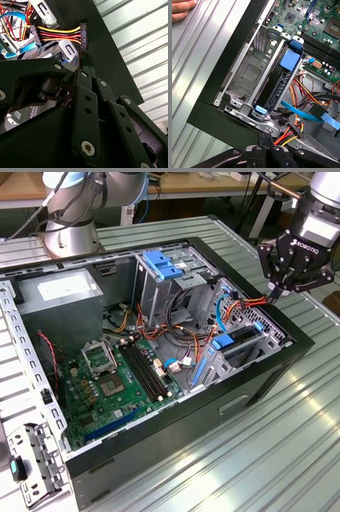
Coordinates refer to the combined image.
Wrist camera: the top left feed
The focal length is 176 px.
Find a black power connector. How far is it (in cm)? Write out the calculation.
Location: (83, 36)
Endpoints: (83, 23), (84, 49)
Span in pixels = sqrt((84 - 83)^2 + (49 - 23)^2) = 26 px
Actual span ≈ 2.3 cm
Depth = focal length * actual span / span in pixels = 176 * 2.3 / 26 = 15.6 cm
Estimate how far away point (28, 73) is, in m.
0.094
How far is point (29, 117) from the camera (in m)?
0.281
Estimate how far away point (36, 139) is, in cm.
6.7
